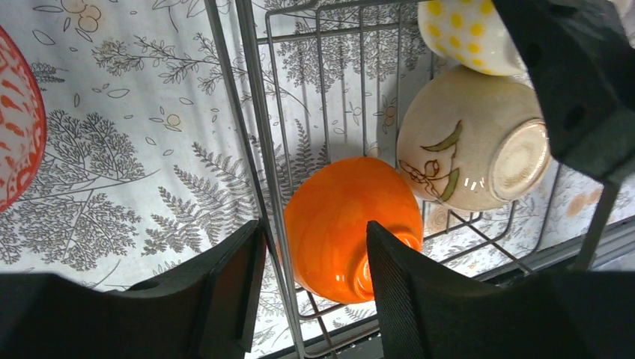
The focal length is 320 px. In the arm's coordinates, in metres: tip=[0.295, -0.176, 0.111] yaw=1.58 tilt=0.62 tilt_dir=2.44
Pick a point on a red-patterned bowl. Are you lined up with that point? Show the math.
Red-patterned bowl: at (22, 115)
Where the gripper would land if lowered vertically: (257, 157)
Gap right in the picture ≈ -0.116 m
Gap up in the picture ≈ 0.045 m
Picture right, in the arm's axes = (cos(yaw), sin(yaw)) = (cos(1.58), sin(1.58)) = (-0.009, 1.000)
Picture up, in the arm's axes = (-sin(yaw), cos(yaw)) = (-1.000, -0.009)
Move = gap right × picture right + gap up × picture up = -0.116 × (-0.009, 1.000) + 0.045 × (-1.000, -0.009) = (-0.044, -0.116) m
New position = tip + move = (0.295, -0.176) + (-0.044, -0.116) = (0.251, -0.292) m
Distance to move = √((-0.044)² + (-0.116)²) = 0.124 m
Lined up (within 0.02 m)? 0.124 ≥ 0.02, so no
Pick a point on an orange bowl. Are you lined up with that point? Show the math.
Orange bowl: at (356, 192)
Where the gripper would land if lowered vertically: (257, 157)
Gap right in the picture ≈ 0.038 m
Gap up in the picture ≈ -0.002 m
Picture right, in the arm's axes = (cos(yaw), sin(yaw)) = (cos(1.58), sin(1.58)) = (-0.009, 1.000)
Picture up, in the arm's axes = (-sin(yaw), cos(yaw)) = (-1.000, -0.009)
Move = gap right × picture right + gap up × picture up = 0.038 × (-0.009, 1.000) + (-0.002) × (-1.000, -0.009) = (0.002, 0.038) m
New position = tip + move = (0.295, -0.176) + (0.002, 0.038) = (0.297, -0.138) m
Distance to move = √(0.002² + 0.038²) = 0.038 m
Lined up (within 0.02 m)? 0.038 ≥ 0.02, so no
